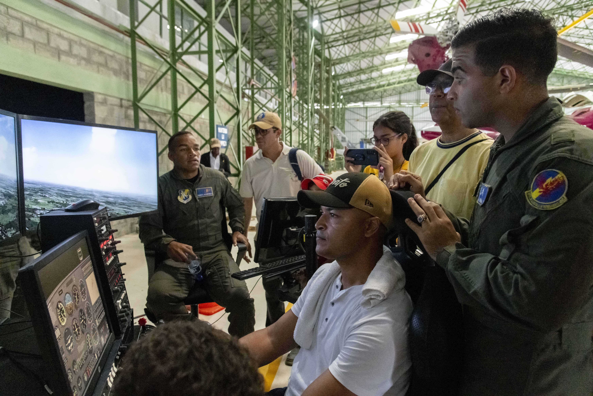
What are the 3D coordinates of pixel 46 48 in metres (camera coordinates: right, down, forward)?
(-2.97, -1.77, 4.09)

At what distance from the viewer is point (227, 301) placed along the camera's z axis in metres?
2.44

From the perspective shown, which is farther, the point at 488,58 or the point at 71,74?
the point at 71,74

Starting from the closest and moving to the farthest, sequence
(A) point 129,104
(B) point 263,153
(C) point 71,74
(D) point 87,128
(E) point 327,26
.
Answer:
(D) point 87,128 → (B) point 263,153 → (C) point 71,74 → (A) point 129,104 → (E) point 327,26

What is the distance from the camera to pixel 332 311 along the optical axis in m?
1.28

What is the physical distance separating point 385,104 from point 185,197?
1258 inches

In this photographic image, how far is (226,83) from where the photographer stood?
9.99 m

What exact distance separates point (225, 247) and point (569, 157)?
2.41 m

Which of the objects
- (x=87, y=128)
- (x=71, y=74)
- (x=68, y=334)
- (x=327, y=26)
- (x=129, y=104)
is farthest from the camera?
(x=327, y=26)

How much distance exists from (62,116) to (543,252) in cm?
553

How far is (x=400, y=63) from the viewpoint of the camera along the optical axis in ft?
73.0

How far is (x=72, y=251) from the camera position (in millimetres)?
1074

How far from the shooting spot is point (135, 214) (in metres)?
2.13

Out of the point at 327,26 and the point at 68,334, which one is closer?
the point at 68,334

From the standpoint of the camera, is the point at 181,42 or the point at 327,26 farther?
the point at 327,26

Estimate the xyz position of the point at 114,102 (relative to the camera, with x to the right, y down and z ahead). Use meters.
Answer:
(-2.82, -1.48, 5.33)

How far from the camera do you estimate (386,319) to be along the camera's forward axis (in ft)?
3.45

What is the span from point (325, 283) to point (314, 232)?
22.0 inches

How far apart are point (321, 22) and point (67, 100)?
1222cm

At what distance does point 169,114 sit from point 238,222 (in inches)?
190

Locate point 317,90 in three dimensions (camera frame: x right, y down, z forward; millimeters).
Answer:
(1169, -5952, 19156)

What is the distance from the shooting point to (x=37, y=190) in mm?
1550

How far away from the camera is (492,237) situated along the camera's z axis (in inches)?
38.8
